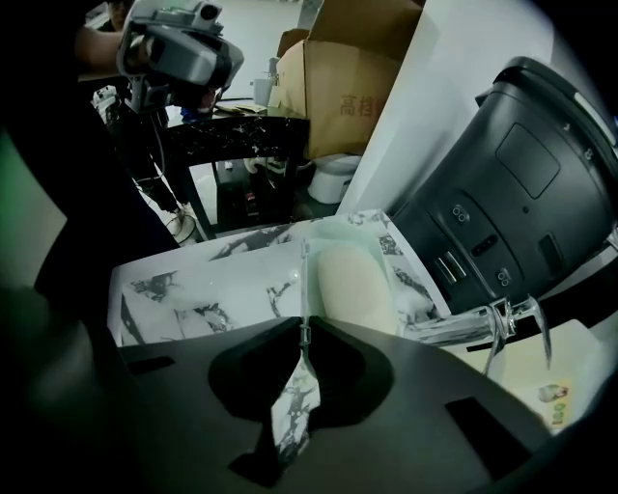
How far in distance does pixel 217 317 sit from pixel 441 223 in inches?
25.51

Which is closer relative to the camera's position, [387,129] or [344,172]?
[387,129]

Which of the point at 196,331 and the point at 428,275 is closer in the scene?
the point at 428,275

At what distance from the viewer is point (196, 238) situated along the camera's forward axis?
799mm

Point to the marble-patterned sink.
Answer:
(208, 289)

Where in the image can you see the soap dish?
(337, 231)

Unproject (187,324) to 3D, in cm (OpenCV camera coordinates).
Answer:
(-24.4, 15.9, 22.2)

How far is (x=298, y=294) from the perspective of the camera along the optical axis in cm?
31.1

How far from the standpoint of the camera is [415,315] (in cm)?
19.5

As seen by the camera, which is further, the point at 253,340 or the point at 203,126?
the point at 203,126

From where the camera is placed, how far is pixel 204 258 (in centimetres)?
14.5

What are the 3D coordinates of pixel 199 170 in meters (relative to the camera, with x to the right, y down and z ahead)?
(-1.375, -0.950, 1.458)

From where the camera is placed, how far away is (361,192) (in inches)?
23.16

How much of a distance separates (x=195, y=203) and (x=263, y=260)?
0.581 meters

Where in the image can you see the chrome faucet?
(488, 326)

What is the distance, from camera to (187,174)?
41.4cm

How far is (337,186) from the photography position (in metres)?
0.961

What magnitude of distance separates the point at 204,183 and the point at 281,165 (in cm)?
95.2

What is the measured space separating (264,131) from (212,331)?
58.2 centimetres

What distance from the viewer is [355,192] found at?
24.33 inches
